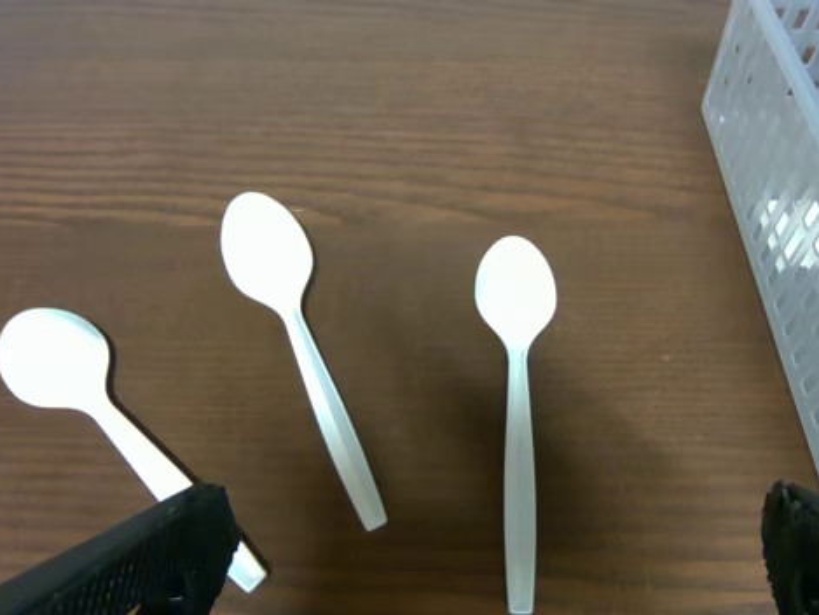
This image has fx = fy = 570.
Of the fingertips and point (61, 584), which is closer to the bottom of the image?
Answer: Point (61, 584)
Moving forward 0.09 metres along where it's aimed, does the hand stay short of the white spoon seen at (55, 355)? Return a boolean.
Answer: True
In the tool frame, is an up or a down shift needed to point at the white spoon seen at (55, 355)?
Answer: down
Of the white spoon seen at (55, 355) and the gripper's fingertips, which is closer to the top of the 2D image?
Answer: The white spoon seen at (55, 355)
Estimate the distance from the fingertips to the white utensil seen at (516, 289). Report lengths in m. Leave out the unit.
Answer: 0.175
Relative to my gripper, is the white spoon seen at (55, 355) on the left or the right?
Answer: left
